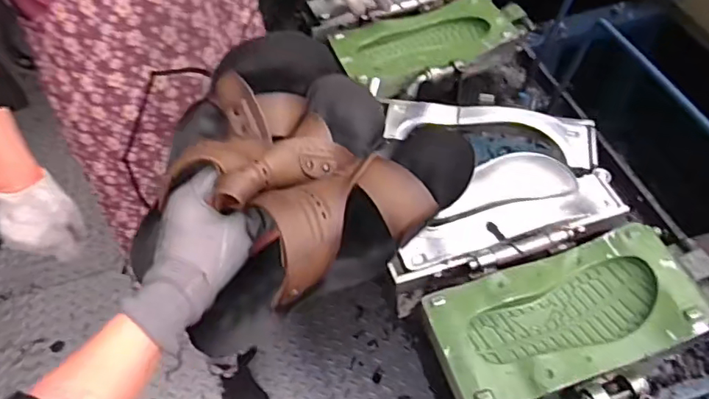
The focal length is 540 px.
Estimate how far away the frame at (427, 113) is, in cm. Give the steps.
Opposite edges: (387, 111), (597, 145)
Actual size ≈ 36.8 cm
Size in the image = √((597 − 387)² + (145 − 111)²) = 213 px
Distance from the camera = focal length × actual size ÷ size in the image = 540 × 36.8 ÷ 213 = 93.3 cm
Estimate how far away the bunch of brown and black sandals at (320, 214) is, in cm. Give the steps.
Opposite edges: (338, 62), (154, 340)
Actual size ≈ 29.6 cm
Size in the image = √((338 − 154)² + (340 − 62)²) = 333 px
Distance from the camera = focal length × actual size ÷ size in the image = 540 × 29.6 ÷ 333 = 48.0 cm
